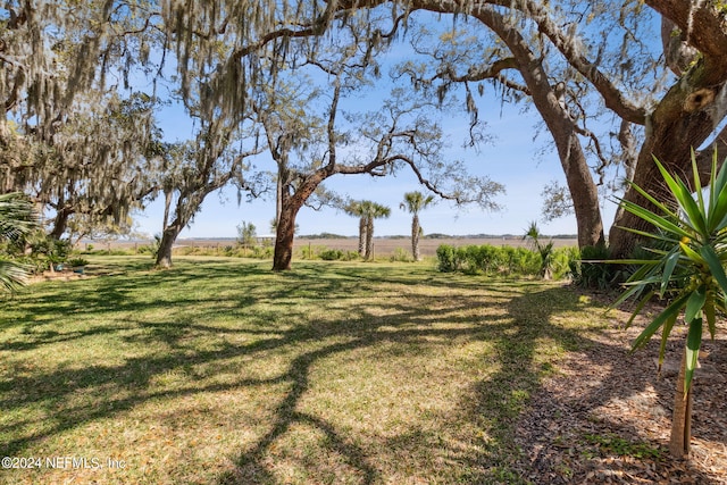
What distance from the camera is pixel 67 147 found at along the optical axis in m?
10.2

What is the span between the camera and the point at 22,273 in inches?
187

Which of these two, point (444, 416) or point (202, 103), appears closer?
point (444, 416)

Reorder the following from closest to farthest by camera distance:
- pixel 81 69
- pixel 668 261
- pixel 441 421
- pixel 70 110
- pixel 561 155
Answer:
pixel 668 261 < pixel 441 421 < pixel 81 69 < pixel 561 155 < pixel 70 110

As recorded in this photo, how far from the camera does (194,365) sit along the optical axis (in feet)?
12.8

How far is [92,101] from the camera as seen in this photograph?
31.7 feet

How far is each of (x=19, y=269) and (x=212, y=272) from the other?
711 cm

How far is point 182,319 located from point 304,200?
668cm

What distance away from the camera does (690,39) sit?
4508 millimetres

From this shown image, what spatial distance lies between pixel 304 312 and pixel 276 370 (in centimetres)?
236

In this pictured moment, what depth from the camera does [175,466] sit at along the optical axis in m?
2.25

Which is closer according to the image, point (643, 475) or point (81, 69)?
point (643, 475)

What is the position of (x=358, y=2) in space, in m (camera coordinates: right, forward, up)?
(-0.08, 5.61, 3.82)

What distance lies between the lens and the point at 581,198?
7711 millimetres

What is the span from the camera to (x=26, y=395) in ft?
10.5

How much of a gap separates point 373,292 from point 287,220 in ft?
16.2

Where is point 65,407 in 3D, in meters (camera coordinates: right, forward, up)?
(-2.54, 2.99, -1.40)

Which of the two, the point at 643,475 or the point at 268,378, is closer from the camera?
the point at 643,475

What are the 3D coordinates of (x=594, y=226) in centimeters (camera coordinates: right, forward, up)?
(509, 774, 35)

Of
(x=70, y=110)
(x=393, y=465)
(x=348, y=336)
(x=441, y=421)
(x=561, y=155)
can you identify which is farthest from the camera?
(x=70, y=110)

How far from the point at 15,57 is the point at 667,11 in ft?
36.6

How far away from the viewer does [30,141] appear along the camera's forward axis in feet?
31.4

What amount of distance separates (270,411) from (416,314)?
137 inches
